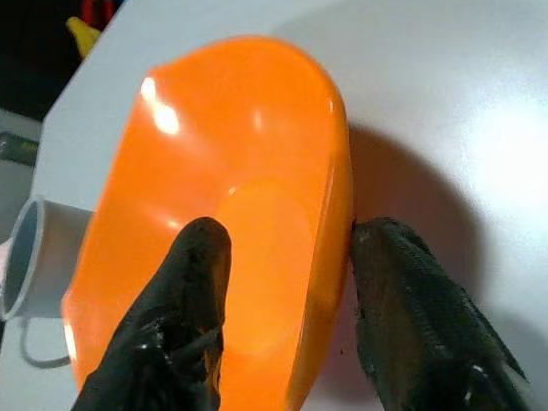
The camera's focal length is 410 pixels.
Of the spot at pixel [399, 173] and the spot at pixel [238, 205], the camera is farther from the spot at pixel [238, 205].
Looking through the camera, the spot at pixel [501, 85] is about 13.9 cm away.
In this image, the depth of the spot at pixel [312, 65] is roughly 15.0 cm.
The estimated depth of the spot at pixel [405, 311] from the camera is 7.0 cm.
Looking through the camera, the spot at pixel [464, 319] is about 6.5 cm away.
The scene depth at the spot at pixel [519, 31] is 13.8 cm.
The distance separating the spot at pixel [399, 173] and the spot at pixel [464, 319] is roughly 10.4 cm.
